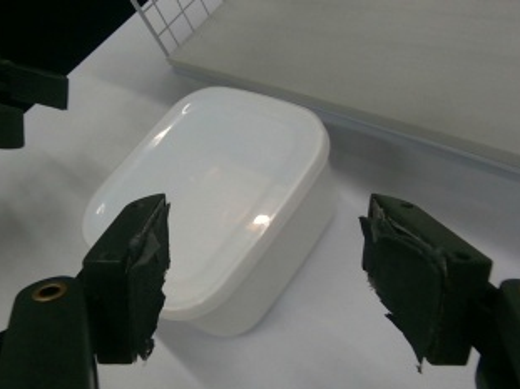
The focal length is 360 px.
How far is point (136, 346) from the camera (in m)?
0.073
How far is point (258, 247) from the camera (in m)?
0.159
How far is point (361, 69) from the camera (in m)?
0.258
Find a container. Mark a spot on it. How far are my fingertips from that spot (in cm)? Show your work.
Where the fingertips would meet: pixel (265, 221), depth ≈ 11.2 cm
Container: pixel (231, 154), depth ≈ 19.2 cm
Forward = object depth − fingertip depth = 19.2 − 11.2 = 8.0 cm
Right of the fingertips ≈ -1.2 cm
Down from the fingertips ≈ -3.1 cm
Distance = √(forward² + right² + down²) = √(8.0² + (-1.2)² + (-3.1)²) = 8.7 cm
